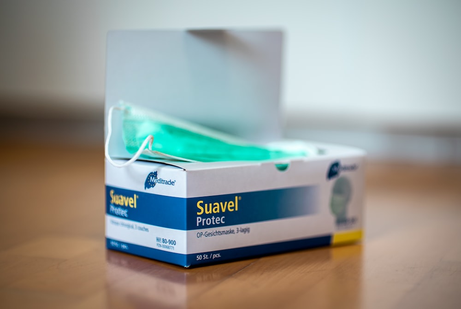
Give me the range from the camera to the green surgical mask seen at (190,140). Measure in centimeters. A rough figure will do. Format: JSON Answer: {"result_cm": 78}
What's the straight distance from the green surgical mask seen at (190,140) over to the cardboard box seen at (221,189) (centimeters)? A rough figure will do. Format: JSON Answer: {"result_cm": 7}
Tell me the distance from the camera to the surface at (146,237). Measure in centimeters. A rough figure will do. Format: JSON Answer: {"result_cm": 74}
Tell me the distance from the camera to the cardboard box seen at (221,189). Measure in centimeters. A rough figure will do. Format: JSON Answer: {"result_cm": 73}
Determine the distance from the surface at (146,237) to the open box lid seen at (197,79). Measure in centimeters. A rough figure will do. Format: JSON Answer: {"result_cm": 17}
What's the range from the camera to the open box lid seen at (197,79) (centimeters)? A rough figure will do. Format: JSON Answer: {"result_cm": 83}
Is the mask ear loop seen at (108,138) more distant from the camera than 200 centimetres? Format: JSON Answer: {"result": false}
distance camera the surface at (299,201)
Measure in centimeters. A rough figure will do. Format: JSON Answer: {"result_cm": 78}
